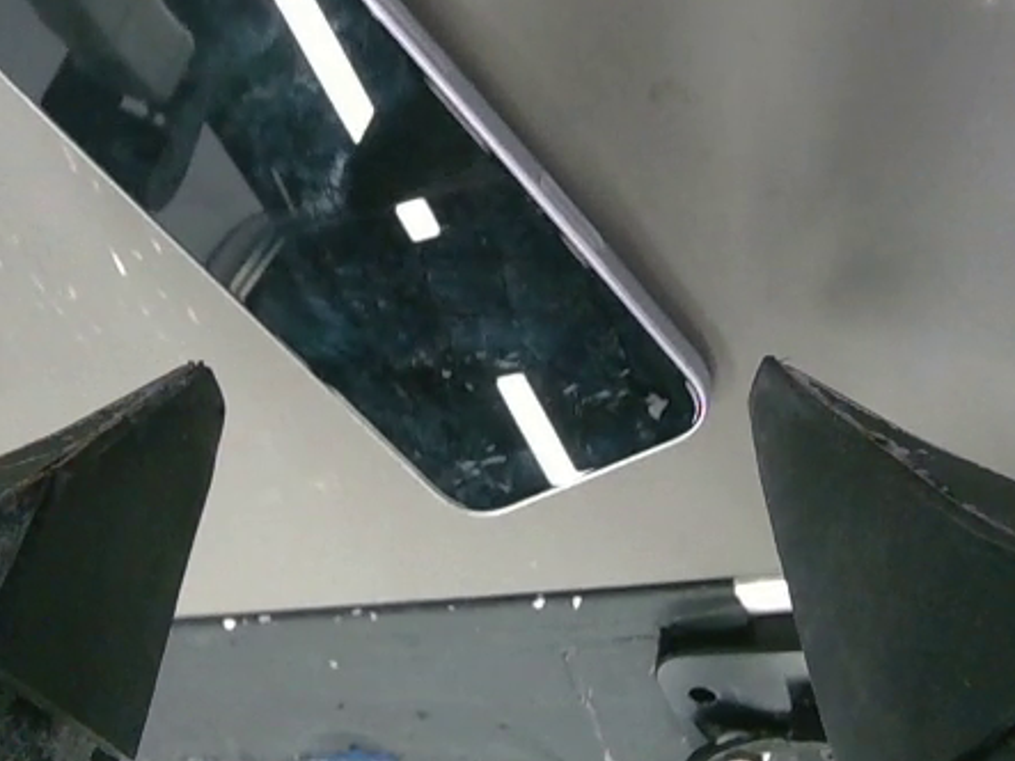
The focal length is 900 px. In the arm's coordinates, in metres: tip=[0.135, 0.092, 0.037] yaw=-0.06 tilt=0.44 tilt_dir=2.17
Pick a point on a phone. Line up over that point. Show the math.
Phone: pixel (175, 3)
Spot straight below the gripper: (521, 305)
Error right in the picture ≈ -0.062 m
Error up in the picture ≈ 0.051 m
Picture right, in the arm's axes = (cos(yaw), sin(yaw)) = (cos(-0.06), sin(-0.06)) = (0.998, -0.060)
Picture up, in the arm's axes = (-sin(yaw), cos(yaw)) = (0.060, 0.998)
Move = error right · picture right + error up · picture up = -0.062 · (0.998, -0.060) + 0.051 · (0.060, 0.998) = (-0.059, 0.055) m
New position = tip + move = (0.135, 0.092) + (-0.059, 0.055) = (0.076, 0.147) m
Length of the move = √((-0.059)² + 0.055²) = 0.081 m
Lined up to begin with (within 0.02 m)? 0.081 ≥ 0.02, so no
